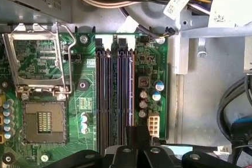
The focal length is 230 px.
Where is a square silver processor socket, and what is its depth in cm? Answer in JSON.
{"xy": [45, 122], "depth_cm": 22.3}
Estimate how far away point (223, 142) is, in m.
0.243
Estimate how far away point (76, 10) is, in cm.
22.2
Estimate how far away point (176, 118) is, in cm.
23.8
